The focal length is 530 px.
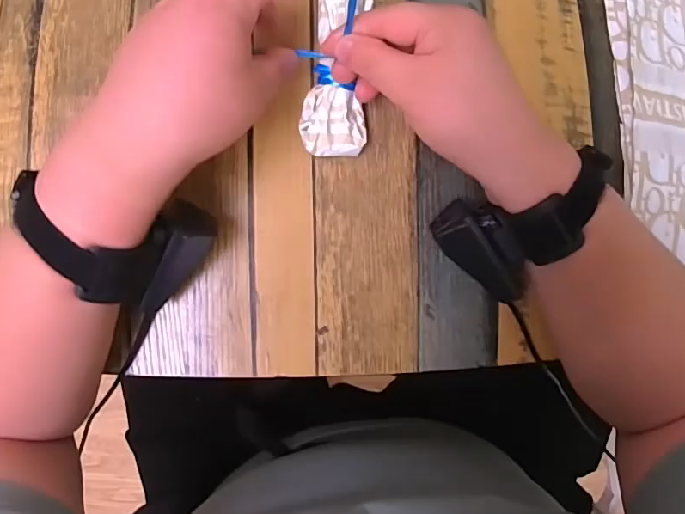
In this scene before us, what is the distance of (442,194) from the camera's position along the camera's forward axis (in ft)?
1.153

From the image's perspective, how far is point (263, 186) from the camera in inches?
13.54

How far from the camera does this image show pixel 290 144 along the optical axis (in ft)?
1.124

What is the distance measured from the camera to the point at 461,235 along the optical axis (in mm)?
306

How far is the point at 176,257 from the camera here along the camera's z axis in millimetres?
288

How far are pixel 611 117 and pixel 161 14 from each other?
32.2 cm

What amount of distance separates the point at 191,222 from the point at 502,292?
0.196 m

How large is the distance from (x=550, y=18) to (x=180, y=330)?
35.4 cm

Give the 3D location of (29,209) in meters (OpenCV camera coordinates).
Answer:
(-0.170, -0.025, 0.251)

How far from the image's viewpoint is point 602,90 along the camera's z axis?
14.01 inches

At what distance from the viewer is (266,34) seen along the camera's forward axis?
1.026 feet

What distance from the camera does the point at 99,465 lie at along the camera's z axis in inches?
42.80

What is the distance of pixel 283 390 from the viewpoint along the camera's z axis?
1.599 ft

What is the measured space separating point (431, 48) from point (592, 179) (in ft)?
0.386

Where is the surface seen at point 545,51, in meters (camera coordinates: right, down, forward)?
(0.152, -0.151, 0.353)

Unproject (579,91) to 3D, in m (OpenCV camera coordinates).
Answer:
(0.179, -0.122, 0.355)
